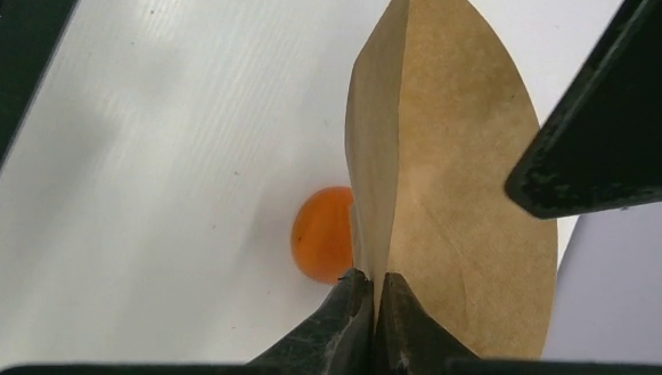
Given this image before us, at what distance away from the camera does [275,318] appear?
433mm

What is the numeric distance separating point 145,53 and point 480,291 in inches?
11.18

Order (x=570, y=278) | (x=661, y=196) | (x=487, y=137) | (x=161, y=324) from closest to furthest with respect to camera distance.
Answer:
(x=661, y=196) → (x=487, y=137) → (x=161, y=324) → (x=570, y=278)

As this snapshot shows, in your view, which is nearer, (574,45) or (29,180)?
(29,180)

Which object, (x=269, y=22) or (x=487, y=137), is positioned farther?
(x=269, y=22)

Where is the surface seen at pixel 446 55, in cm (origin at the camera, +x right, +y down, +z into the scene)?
(2.9, -3.3, 12.3)

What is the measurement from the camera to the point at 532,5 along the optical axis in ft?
1.844

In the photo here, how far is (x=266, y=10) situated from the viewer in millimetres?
378

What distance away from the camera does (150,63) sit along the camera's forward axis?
0.339 metres

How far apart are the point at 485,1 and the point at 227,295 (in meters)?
0.392

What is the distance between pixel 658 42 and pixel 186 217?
1.095 feet

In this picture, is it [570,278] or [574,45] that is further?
[570,278]

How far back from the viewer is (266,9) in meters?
0.378

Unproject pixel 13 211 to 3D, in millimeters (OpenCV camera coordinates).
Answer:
(-188, 15, 310)

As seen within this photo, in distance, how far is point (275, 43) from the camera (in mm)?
388

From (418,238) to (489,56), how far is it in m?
0.051

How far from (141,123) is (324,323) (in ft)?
0.928

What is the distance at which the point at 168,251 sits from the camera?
1.207ft

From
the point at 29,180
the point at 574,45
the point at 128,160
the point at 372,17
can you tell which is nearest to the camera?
the point at 29,180

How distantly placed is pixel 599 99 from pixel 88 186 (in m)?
0.316

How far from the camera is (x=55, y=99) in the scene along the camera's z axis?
313mm

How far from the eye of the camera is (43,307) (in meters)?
0.328

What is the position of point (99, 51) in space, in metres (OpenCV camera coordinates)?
(-0.141, -0.083, 0.322)
